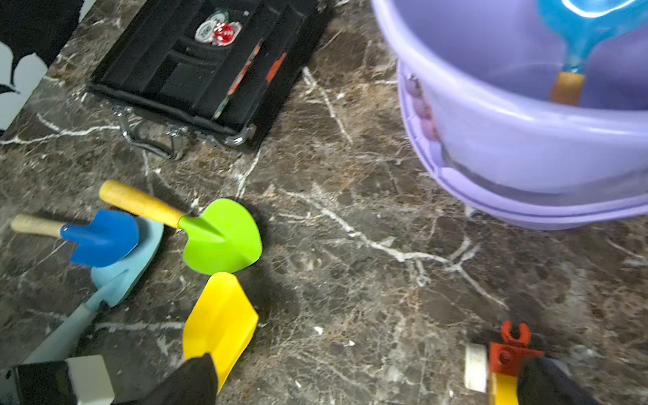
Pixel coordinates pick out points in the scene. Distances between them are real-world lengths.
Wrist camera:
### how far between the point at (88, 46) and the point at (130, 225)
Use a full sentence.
The vector from the point at (88, 46) to the point at (130, 225) has a length of 390 mm.

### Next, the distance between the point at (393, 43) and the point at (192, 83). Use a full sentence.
The 3D distance between the point at (393, 43) and the point at (192, 83) comes to 382 mm.

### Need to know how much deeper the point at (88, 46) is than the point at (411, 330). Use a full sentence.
Relative to the camera, the point at (88, 46) is deeper than the point at (411, 330) by 336 mm.

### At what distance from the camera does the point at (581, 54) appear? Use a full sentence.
In this image, the depth of the point at (581, 54) is roughly 198 mm.

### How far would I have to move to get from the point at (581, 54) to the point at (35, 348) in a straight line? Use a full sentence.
In the real scene, the point at (581, 54) and the point at (35, 348) are separated by 562 mm, point to point.

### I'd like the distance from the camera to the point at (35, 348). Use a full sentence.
The picture puts the point at (35, 348) at a depth of 400 mm.

